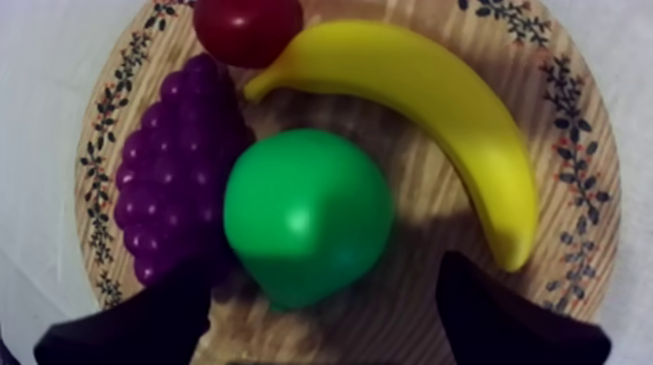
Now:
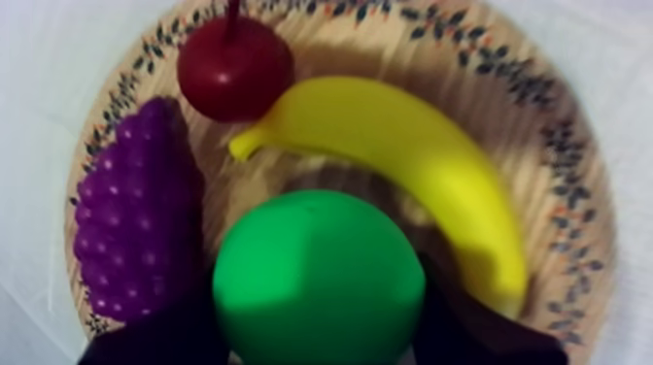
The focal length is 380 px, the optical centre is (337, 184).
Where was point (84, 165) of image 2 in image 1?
[95, 124]
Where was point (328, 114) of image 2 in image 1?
[340, 50]
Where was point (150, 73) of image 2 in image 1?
[161, 30]
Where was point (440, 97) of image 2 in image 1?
[443, 38]
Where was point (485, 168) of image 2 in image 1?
[490, 96]
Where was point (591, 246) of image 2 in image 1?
[595, 177]
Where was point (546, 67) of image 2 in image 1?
[541, 10]
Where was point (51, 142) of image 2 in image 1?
[60, 109]
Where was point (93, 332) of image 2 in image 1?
[105, 294]
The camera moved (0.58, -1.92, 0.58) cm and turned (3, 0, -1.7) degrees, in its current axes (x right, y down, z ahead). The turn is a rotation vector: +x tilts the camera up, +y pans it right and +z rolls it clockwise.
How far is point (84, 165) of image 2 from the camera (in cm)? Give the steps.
Same point in image 1: (95, 124)
Lens distortion: too large to triangulate
Estimated depth ≈ 19.2 cm
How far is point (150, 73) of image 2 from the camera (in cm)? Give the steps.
Same point in image 1: (161, 30)
Lens distortion: too large to triangulate
Estimated depth ≈ 18.1 cm
